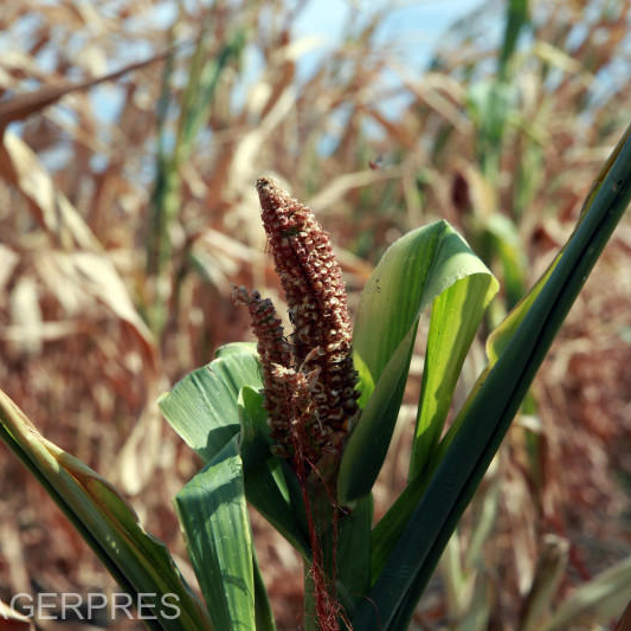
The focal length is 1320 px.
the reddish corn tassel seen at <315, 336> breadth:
4.2 cm
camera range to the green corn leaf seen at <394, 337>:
63.1 cm
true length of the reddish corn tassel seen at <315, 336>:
13.1 cm
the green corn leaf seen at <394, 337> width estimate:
5.3 cm
